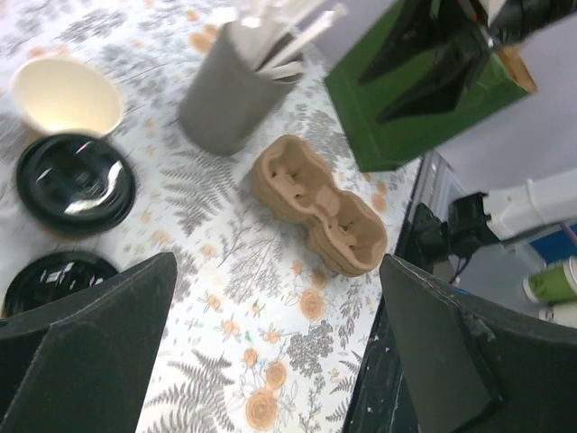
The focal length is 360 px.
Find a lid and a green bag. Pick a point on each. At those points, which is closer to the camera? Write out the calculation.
Lid: pixel (75, 180), depth ≈ 27.5 cm
Green bag: pixel (383, 146), depth ≈ 61.0 cm
Compare the depths: 27.5 < 61.0
Closer: lid
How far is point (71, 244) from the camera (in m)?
0.347
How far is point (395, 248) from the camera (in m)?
0.630
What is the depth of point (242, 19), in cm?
31.5
